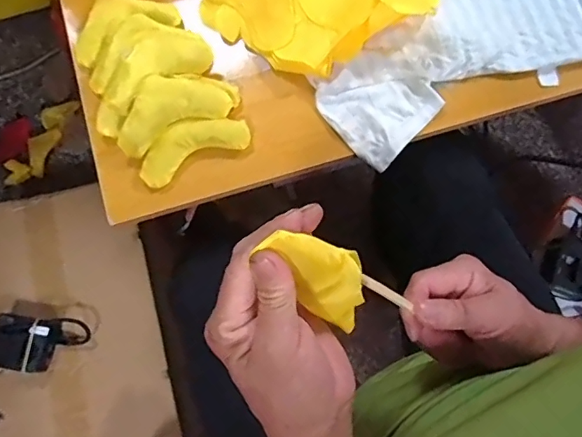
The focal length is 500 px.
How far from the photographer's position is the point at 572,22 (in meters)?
0.502

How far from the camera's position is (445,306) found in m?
0.338

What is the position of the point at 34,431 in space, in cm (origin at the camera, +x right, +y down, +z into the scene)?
(-35.3, 29.6, 74.6)

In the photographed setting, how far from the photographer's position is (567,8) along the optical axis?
1.661 feet

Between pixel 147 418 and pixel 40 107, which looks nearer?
pixel 147 418

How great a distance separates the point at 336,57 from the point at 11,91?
865mm

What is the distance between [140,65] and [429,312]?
0.328m

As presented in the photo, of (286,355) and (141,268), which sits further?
(141,268)

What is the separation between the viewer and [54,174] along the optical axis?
104.0cm

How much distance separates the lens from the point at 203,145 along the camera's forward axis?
474 millimetres

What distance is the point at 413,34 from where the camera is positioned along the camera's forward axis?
50.4 cm

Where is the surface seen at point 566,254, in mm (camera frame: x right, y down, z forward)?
(409, 53, 703)

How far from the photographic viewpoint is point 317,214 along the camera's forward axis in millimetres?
274

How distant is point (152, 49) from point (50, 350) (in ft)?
1.646

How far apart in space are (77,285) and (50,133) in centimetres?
39.5

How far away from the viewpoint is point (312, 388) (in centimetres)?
26.4

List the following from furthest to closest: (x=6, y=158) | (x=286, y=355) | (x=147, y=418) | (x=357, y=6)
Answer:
1. (x=6, y=158)
2. (x=147, y=418)
3. (x=357, y=6)
4. (x=286, y=355)

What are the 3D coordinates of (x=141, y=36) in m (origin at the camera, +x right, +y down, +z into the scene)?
(-0.133, -0.166, 0.459)

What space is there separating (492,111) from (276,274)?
0.342 m

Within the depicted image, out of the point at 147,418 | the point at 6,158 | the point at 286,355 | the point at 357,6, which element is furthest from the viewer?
the point at 6,158

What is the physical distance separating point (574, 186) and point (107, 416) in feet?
3.095

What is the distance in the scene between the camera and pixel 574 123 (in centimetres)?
99.8

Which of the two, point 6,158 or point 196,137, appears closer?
point 196,137
